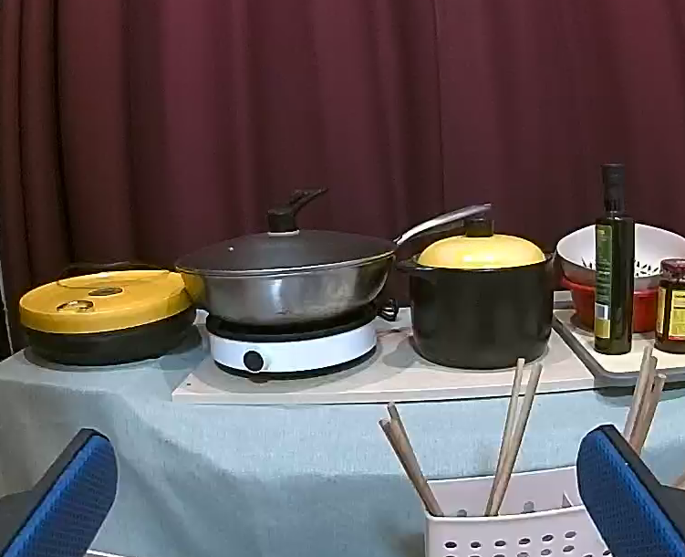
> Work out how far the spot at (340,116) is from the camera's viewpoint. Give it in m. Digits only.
1.095
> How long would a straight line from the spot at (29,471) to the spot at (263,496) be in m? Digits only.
0.357
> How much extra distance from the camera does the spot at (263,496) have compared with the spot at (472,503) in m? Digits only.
0.199
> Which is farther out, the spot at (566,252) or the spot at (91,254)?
spot at (91,254)
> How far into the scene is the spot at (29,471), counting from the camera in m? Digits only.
0.685
